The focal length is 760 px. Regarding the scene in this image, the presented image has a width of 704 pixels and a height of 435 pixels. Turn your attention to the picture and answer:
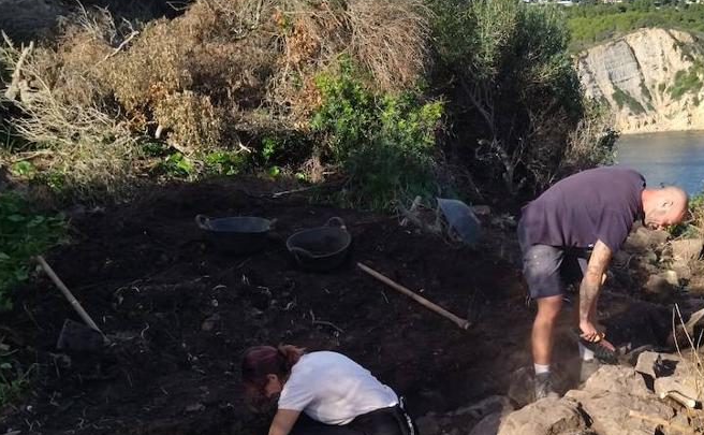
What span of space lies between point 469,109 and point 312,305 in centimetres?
795

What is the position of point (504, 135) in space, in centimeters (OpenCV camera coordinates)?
(278, -148, 1372)

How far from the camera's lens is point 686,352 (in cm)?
577

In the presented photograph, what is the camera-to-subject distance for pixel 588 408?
4.32 m

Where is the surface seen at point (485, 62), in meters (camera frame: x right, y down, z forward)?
(2.30, -2.64, 13.06)

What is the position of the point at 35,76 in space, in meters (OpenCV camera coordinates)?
(-3.47, -1.54, 9.38)

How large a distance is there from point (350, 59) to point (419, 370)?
5826 mm

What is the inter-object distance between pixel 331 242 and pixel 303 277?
0.51 metres

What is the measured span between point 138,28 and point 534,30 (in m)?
6.57

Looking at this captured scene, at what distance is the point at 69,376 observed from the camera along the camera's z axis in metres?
5.22

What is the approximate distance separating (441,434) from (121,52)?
674cm

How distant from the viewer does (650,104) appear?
112 ft

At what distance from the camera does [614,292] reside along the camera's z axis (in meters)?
7.50

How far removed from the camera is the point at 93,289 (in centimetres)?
615

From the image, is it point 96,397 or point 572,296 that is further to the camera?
point 572,296

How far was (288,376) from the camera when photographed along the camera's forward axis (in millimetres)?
4049

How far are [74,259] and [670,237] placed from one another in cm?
736

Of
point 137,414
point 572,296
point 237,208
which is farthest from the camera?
point 237,208

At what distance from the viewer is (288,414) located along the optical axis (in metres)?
3.93

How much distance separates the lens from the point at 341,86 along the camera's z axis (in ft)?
32.5

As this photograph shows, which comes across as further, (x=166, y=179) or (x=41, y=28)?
(x=41, y=28)

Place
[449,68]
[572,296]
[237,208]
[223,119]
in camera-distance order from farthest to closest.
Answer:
[449,68] → [223,119] → [237,208] → [572,296]

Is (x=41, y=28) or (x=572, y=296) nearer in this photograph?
(x=572, y=296)
